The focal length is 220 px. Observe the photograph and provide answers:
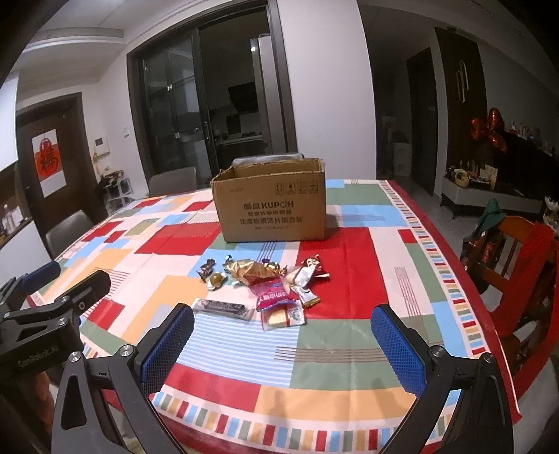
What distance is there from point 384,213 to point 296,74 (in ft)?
4.285

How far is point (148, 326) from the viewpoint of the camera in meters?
0.295

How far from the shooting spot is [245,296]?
0.346 m

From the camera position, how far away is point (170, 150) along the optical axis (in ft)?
5.872

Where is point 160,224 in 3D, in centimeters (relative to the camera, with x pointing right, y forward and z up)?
(-43.6, 68.0, 5.8)

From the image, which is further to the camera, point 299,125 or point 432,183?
point 432,183

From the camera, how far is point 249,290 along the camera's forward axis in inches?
14.06

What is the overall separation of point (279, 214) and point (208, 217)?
32.1 centimetres

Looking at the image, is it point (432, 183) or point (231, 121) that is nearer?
point (432, 183)

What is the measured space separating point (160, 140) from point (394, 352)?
234.7 centimetres

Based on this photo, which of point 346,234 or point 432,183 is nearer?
point 346,234

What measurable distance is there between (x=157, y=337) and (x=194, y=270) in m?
0.376

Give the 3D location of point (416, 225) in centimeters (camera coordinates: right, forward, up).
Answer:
(33.8, 46.8, 3.9)

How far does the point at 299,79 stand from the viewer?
122.0 centimetres

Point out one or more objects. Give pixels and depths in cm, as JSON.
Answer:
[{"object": "gold foil bag", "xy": [253, 270], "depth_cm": 34.9}, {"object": "pink packet", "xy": [272, 296], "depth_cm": 30.6}, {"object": "open cardboard box", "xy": [272, 202], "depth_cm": 42.5}]

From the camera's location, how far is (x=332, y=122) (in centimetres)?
136.0

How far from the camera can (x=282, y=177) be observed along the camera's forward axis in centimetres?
39.3

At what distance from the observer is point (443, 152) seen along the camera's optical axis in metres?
1.909
